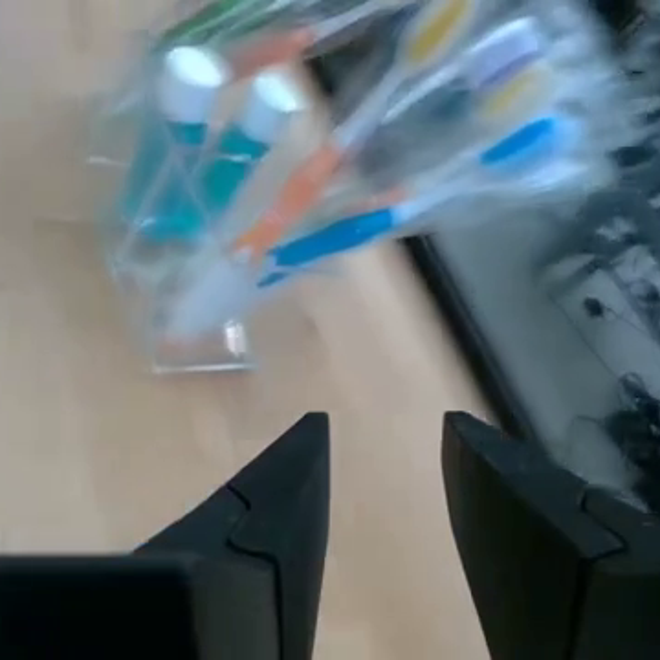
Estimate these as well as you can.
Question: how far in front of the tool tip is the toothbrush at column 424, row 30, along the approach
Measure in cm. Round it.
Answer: 11

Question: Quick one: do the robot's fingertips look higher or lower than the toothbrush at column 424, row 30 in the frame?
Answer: lower

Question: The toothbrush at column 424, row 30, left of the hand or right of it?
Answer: right

